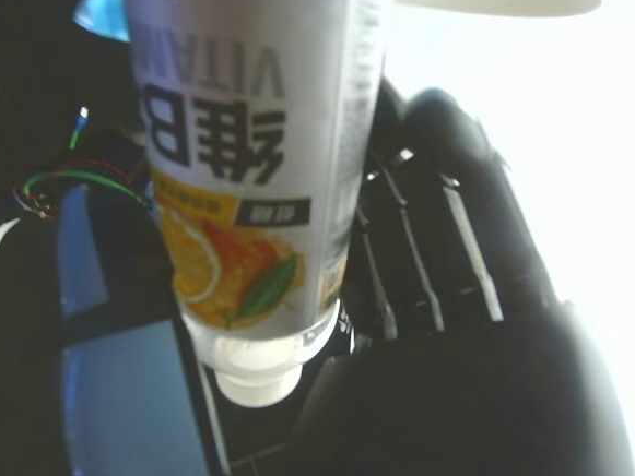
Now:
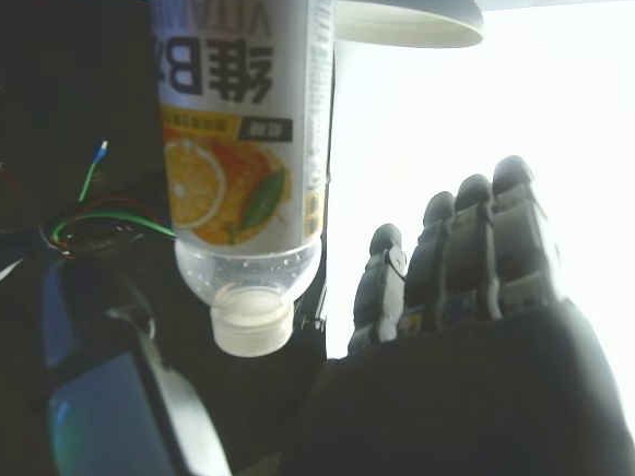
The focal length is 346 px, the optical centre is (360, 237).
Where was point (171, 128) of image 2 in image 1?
moved
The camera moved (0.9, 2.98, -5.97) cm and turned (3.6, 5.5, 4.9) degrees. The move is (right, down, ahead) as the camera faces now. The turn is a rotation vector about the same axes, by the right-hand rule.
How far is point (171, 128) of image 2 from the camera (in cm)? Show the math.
In image 1: it moved, so can't triangulate
Depth by eye ~ 11.3 cm
